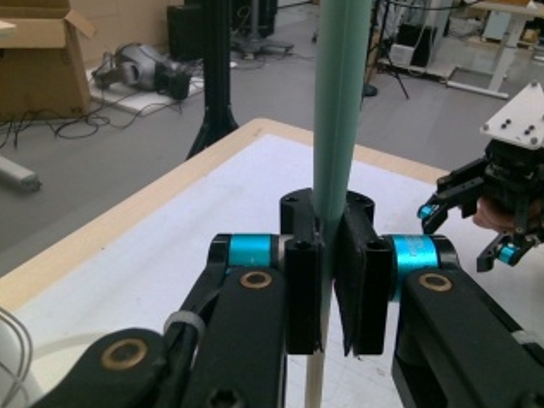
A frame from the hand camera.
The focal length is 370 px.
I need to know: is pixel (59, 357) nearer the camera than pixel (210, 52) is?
yes
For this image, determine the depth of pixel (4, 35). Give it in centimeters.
125.7 cm
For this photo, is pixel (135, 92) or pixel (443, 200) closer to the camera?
pixel (443, 200)
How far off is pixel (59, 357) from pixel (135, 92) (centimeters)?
234.8 cm
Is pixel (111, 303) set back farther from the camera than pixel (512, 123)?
yes
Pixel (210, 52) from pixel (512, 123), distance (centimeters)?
125.2 cm
